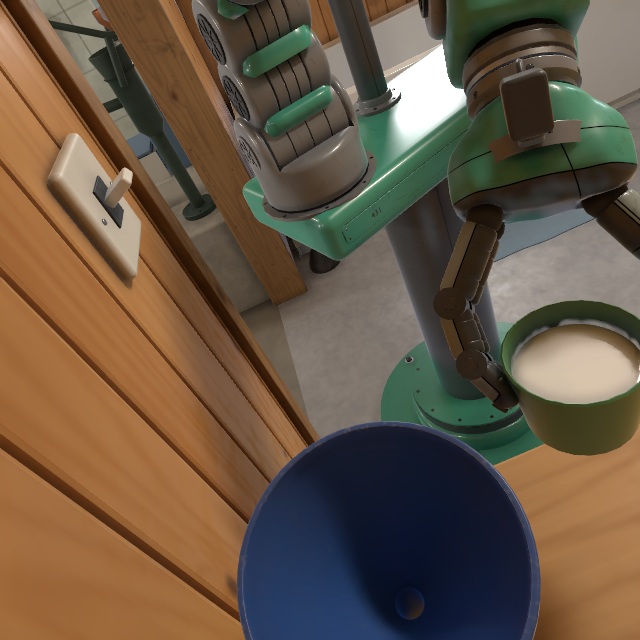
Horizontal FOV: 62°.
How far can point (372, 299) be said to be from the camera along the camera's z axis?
1.921 meters

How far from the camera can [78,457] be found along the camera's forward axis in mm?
242

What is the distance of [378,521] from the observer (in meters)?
0.252

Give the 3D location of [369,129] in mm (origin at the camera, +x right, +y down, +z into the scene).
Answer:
(81, -313, 877)

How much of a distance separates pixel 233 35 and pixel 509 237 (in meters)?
1.488

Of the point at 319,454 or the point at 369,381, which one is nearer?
the point at 319,454

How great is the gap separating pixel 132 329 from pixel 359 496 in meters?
0.199

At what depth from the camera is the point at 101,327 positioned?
31.9cm

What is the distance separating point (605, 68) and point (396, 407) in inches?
63.24

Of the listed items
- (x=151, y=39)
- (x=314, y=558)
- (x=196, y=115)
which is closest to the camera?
(x=314, y=558)

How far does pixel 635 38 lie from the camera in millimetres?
2009

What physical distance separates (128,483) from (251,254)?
1706 millimetres

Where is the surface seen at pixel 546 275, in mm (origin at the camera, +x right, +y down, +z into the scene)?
(720, -141, 1695)

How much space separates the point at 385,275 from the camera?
78.36 inches

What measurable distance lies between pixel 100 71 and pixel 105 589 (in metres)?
1.779

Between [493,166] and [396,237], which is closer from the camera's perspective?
[493,166]

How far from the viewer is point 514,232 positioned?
189.0 cm

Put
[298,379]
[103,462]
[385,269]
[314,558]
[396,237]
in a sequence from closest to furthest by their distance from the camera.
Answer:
[314,558], [103,462], [396,237], [298,379], [385,269]

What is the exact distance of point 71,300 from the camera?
11.77 inches

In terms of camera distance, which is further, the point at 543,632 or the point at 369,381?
the point at 369,381

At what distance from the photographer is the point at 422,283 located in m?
1.071

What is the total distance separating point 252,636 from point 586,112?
279 mm

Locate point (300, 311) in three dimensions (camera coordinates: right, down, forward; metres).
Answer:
(-0.074, -0.032, 2.025)
